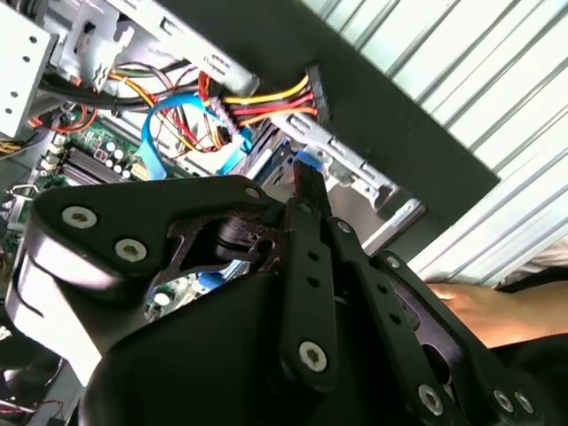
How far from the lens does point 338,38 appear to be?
0.149 m

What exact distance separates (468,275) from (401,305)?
41.0 centimetres

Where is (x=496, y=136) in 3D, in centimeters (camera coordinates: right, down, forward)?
(21.5, -7.5, 35.0)

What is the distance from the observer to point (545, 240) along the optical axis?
0.413 m

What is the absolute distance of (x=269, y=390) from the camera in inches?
2.48

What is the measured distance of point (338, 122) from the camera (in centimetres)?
16.8

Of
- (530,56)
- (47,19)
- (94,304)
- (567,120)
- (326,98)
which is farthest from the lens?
(567,120)

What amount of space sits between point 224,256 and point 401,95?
111 mm

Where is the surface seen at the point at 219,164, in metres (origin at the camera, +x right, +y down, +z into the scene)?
(-0.064, -0.047, 0.357)

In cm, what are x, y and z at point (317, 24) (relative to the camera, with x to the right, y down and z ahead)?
(1.4, -7.8, 14.6)

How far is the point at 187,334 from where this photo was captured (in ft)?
0.214

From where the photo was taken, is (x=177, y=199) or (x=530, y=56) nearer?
(x=177, y=199)

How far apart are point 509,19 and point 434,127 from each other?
214mm

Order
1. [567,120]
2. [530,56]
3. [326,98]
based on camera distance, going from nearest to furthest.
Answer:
[326,98], [530,56], [567,120]

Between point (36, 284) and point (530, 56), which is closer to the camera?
point (36, 284)

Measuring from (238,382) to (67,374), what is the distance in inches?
16.03

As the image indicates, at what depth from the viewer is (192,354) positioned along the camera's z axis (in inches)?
2.44

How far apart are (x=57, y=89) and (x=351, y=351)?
0.850 ft

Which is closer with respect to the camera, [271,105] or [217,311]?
[217,311]

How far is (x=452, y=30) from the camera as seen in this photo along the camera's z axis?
301 millimetres

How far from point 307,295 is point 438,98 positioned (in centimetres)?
31.6

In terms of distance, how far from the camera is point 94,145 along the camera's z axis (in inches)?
13.21

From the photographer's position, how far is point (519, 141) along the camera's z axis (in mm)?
352
